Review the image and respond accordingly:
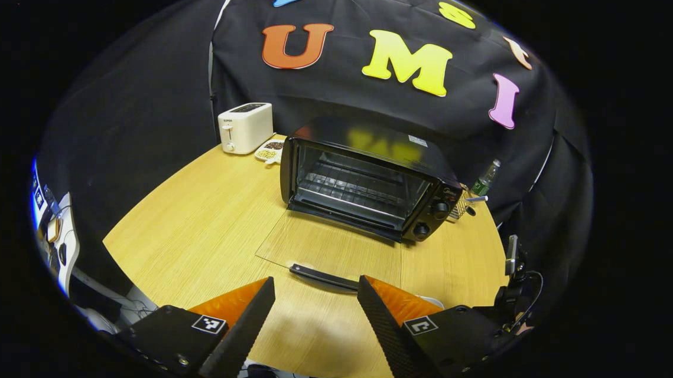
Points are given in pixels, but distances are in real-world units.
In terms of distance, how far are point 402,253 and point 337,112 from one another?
64.2 centimetres

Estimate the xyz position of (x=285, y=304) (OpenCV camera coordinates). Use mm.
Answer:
(-82, 219, 252)

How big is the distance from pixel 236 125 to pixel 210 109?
0.451 m

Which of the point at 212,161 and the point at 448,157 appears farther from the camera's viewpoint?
the point at 448,157

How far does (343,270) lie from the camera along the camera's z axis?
12.92 inches

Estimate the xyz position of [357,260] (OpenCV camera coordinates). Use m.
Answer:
(0.044, 0.161, 0.351)

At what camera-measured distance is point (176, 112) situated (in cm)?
54.5

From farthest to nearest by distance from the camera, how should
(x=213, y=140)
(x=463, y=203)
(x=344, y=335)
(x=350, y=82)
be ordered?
(x=213, y=140), (x=350, y=82), (x=463, y=203), (x=344, y=335)

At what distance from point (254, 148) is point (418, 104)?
2.139 ft

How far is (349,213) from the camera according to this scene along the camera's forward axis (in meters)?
0.404

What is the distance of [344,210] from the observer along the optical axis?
0.406 meters

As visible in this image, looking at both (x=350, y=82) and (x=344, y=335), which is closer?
(x=344, y=335)

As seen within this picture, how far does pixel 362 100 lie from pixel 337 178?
447mm

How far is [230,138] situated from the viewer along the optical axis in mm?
521

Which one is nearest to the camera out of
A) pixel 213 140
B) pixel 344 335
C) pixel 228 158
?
pixel 344 335

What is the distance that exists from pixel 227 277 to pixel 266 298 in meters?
0.228

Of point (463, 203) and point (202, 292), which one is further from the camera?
point (463, 203)

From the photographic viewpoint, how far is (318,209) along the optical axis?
0.410 m

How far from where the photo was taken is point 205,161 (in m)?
0.524

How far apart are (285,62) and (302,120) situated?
1.068 feet

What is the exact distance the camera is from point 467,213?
53.6 centimetres

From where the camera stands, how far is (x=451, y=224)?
47.8 centimetres

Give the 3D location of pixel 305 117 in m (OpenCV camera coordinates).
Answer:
(-0.130, -0.355, 0.761)
